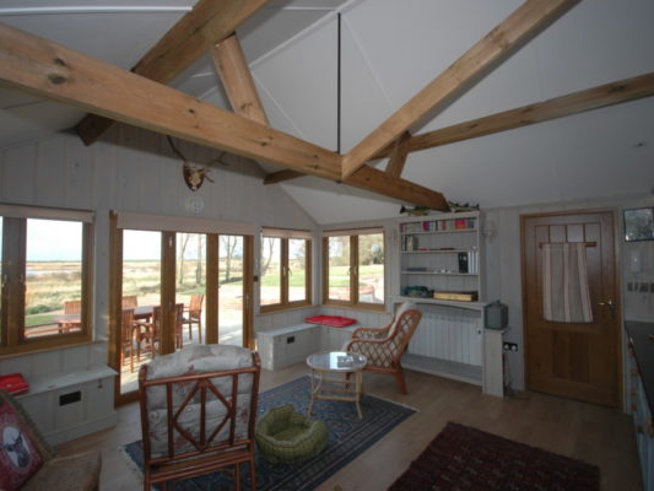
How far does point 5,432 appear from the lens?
5.66ft

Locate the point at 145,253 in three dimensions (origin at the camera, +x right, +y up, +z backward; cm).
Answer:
(-203, -9, -383)

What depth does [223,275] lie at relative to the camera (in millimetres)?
4655

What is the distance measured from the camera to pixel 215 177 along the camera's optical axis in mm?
4542

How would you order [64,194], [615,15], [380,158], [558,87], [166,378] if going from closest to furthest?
[166,378] → [615,15] → [558,87] → [64,194] → [380,158]

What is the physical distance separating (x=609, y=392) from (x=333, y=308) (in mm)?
3691

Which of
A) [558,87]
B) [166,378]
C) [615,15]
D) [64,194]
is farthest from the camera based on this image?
[64,194]

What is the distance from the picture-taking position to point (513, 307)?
414cm

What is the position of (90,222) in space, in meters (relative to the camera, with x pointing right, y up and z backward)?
(-2.37, 0.23, -3.43)

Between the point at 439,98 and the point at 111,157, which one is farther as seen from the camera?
the point at 111,157

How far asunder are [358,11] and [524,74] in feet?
4.55

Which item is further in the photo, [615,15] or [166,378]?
[615,15]

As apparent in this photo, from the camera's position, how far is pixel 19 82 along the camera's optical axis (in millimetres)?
1221

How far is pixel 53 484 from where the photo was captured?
5.64 feet

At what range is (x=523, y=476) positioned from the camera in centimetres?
244

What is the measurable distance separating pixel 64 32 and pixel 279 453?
2.84 metres

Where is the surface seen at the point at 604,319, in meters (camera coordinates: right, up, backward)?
(2.97, -0.80, -3.66)

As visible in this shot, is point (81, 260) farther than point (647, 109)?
Yes

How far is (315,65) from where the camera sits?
3.22 m

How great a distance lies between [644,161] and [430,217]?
2101 mm

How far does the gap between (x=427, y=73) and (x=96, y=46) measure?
2.40 meters

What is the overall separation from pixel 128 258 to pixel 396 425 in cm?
323

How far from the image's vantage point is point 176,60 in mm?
2016
